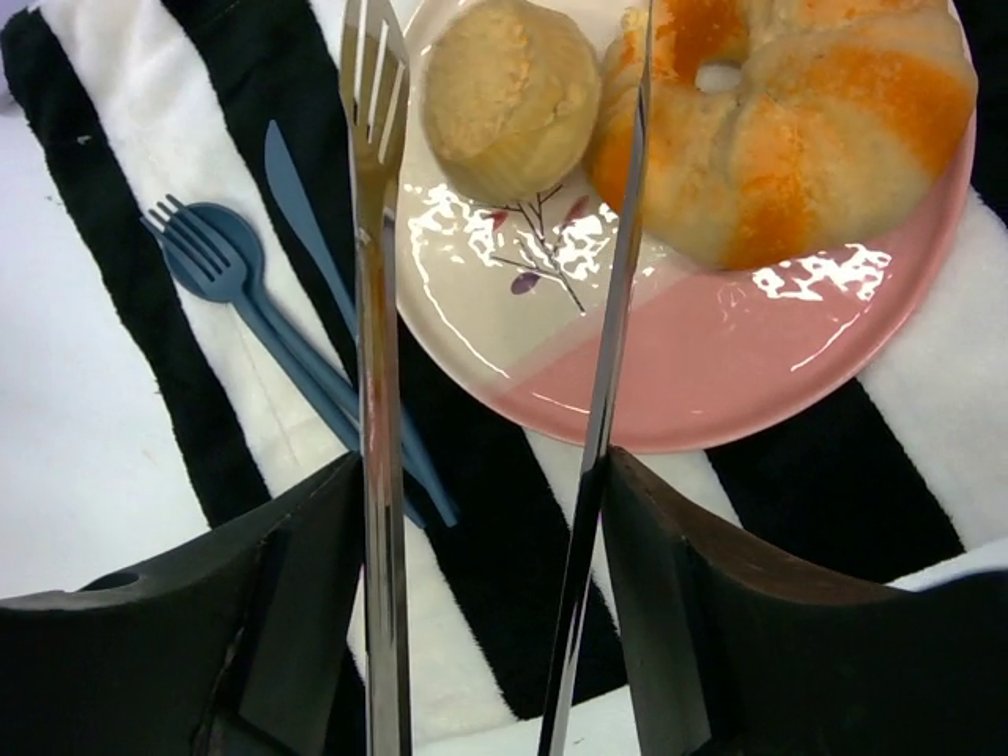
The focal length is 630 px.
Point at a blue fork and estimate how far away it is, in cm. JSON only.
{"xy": [213, 260], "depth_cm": 27.2}
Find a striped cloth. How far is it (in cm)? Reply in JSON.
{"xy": [140, 140], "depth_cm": 27.9}
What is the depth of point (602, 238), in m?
0.229
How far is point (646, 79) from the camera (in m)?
0.199
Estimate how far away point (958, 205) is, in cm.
19.5
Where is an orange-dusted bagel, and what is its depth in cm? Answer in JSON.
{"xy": [788, 117], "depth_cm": 16.9}
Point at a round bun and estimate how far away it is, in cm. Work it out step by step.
Position in the image: (509, 95)
Endpoints: (419, 103), (599, 103)
Span in pixels = 599 - 419 = 180 px
True span: about 6.0 cm
Distance = focal length * true span / span in pixels = 630 * 6.0 / 180 = 21.0 cm
